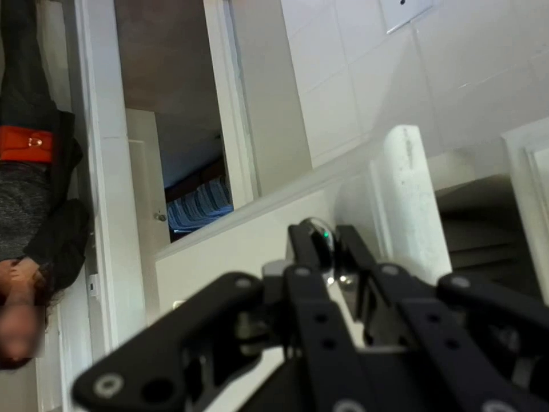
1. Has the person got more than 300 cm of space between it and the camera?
No.
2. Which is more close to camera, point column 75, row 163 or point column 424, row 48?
Point column 424, row 48.
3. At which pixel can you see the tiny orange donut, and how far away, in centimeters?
No tiny orange donut visible.
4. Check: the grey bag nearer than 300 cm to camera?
Not visible.
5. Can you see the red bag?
Yes.
